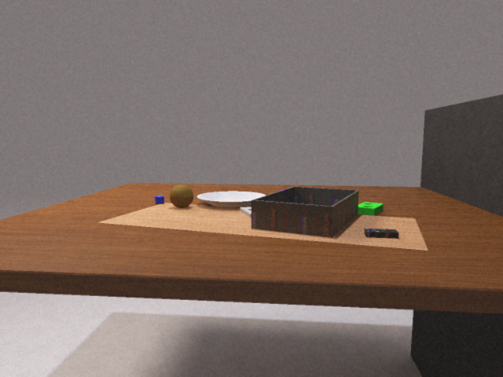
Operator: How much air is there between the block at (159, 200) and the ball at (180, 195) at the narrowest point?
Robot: 0.050 m
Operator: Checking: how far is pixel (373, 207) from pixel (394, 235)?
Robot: 0.210 m
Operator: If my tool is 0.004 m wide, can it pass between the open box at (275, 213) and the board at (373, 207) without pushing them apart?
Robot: Yes
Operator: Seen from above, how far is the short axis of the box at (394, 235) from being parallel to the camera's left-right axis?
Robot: 82 degrees
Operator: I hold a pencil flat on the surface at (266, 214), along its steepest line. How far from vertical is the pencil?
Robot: 0 degrees
